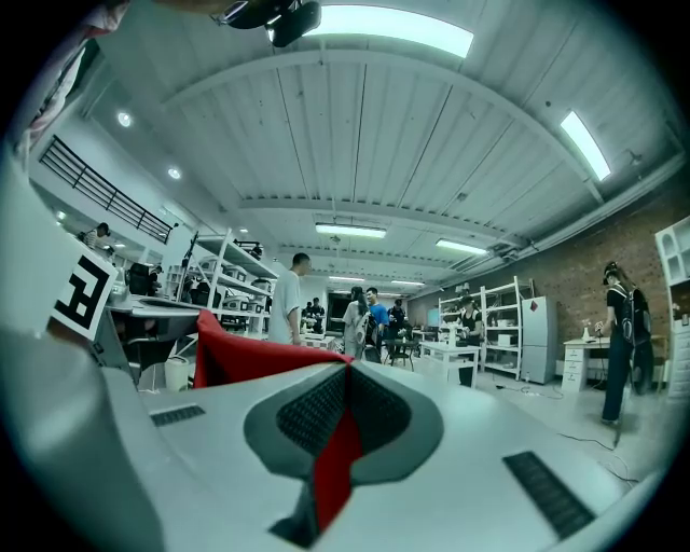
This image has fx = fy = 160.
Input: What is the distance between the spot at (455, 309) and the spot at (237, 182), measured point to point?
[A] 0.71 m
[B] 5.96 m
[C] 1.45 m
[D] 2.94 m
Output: B
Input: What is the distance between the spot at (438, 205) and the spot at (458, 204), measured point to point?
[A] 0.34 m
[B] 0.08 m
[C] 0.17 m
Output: A
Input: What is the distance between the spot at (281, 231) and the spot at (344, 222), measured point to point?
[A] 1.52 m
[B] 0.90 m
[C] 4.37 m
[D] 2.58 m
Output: A
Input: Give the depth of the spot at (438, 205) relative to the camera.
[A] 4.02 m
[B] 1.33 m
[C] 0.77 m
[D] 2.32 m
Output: D
